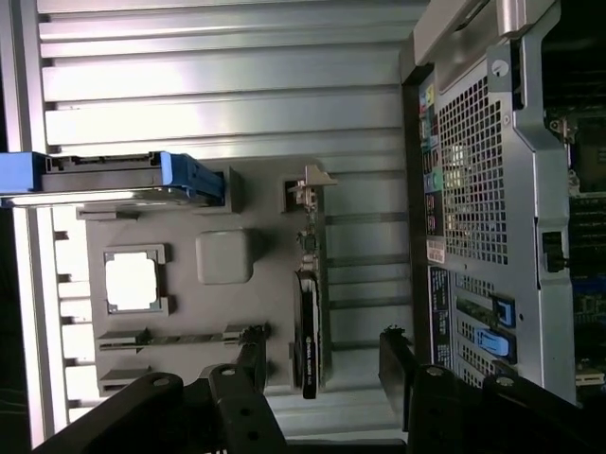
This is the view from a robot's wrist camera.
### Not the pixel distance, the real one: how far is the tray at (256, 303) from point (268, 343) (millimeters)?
40 mm.

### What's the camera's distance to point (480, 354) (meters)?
0.281 m.

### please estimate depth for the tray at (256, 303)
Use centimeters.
34.4 cm.

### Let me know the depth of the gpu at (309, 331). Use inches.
10.6 in.

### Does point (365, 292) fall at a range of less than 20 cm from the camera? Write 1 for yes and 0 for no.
0

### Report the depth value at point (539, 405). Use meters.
0.085 m.

